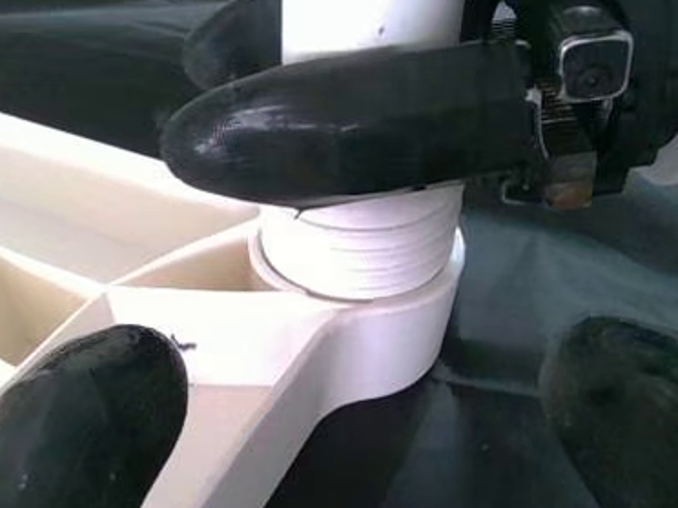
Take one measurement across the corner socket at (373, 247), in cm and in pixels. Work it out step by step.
True size ≈ 4.9 cm
Edge pixels: (252, 261), (453, 238)
Size in pixels = sqrt((453 - 252)^2 + (261 - 238)^2) = 202 px
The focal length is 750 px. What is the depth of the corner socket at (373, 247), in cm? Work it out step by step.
Depth = focal length * true size / size in pixels = 750 * 4.9 / 202 = 18.2 cm
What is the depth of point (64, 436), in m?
0.071
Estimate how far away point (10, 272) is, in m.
0.189
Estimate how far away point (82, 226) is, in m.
0.234
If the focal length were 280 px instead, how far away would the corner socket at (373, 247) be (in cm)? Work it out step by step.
Depth = focal length * true size / size in pixels = 280 * 4.9 / 202 = 6.8 cm
